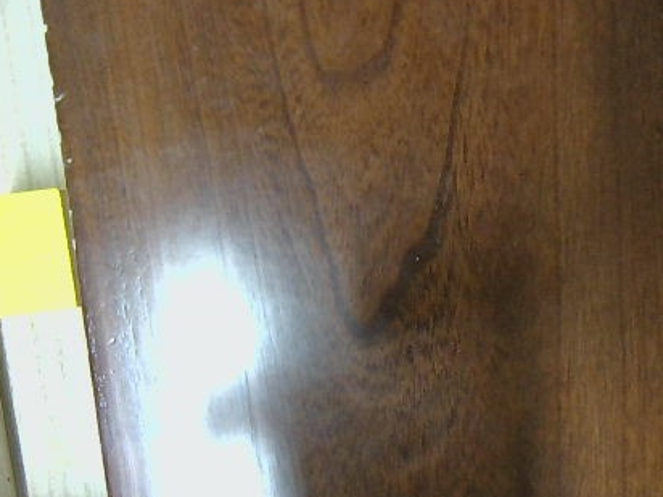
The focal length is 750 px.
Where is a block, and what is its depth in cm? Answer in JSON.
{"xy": [8, 238], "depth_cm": 30.6}
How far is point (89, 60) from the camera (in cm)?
25.9
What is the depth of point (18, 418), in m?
0.361
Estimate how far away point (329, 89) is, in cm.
26.1
